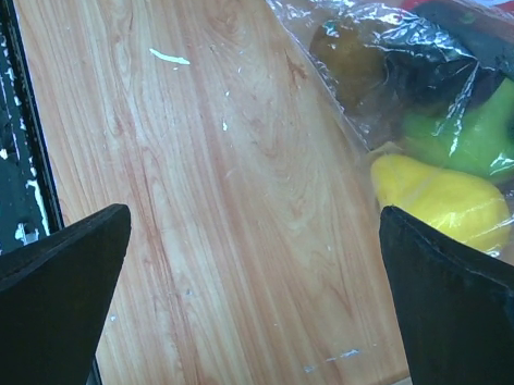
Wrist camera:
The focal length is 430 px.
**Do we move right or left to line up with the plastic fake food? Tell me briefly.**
Right, judging by the image.

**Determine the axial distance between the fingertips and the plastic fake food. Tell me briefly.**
About 0.051 m.

